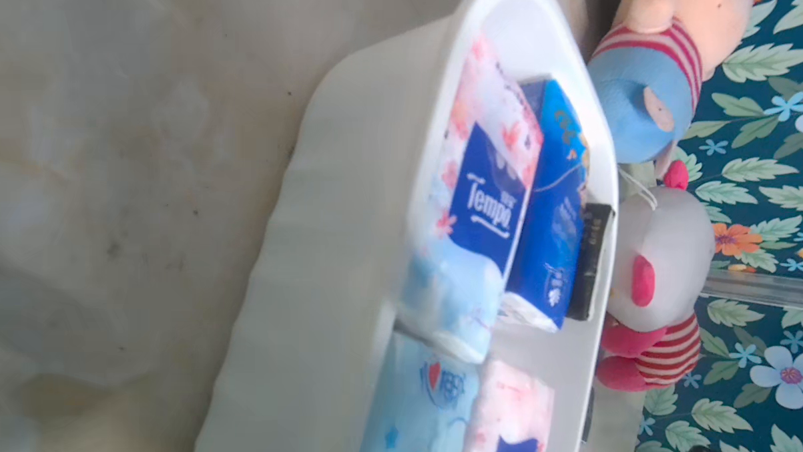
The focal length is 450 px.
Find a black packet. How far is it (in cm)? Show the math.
Position in the image: (593, 263)
Opposite edges: (580, 320), (598, 203)
Size in pixels = √((598 - 580)² + (320 - 203)²) = 118 px
True size ≈ 4.5 cm
Distance = focal length × true size / size in pixels = 450 × 4.5 / 118 = 17.2 cm
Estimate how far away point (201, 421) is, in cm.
13.3
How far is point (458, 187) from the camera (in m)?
0.11
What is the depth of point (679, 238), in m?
0.36
